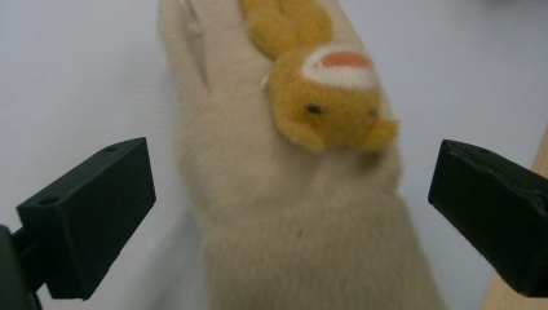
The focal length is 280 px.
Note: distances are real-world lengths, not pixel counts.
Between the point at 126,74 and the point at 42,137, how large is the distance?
51mm

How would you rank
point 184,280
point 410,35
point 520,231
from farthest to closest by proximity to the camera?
point 410,35
point 184,280
point 520,231

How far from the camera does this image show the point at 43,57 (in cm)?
15.1

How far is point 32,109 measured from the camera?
0.459 feet

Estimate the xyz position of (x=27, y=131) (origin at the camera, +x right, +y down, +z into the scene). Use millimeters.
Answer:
(-120, -12, 136)

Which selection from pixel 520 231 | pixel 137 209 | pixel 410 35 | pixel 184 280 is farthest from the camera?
pixel 410 35

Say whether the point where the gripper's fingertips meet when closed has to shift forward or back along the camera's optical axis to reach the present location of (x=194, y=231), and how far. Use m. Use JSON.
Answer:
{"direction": "forward", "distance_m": 0.020}

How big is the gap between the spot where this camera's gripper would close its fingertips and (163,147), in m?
0.068

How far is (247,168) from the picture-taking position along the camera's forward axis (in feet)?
0.289

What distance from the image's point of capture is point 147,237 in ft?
0.410

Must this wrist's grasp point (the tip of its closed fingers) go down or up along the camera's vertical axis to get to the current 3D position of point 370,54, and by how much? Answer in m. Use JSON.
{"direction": "up", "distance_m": 0.058}

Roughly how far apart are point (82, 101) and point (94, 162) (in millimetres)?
99

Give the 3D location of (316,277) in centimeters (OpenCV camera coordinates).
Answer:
(1.2, 3.5, 7.9)

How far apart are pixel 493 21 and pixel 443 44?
2.00 inches

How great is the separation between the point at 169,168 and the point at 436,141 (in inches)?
5.73

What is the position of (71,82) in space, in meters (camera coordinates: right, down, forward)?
(-0.107, -0.039, 0.147)

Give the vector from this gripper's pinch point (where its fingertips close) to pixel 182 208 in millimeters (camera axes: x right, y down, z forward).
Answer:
(-47, 30, 23)

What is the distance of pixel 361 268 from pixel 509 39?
21.2 cm

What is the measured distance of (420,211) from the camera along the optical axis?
145 mm

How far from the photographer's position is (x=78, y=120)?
140 mm

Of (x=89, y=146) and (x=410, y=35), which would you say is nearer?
(x=89, y=146)

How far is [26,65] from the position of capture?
14.8 centimetres

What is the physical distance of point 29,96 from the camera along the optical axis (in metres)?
0.142

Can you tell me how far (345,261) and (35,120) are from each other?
0.517 feet

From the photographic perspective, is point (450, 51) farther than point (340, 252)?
Yes

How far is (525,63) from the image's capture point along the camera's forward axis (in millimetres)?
187
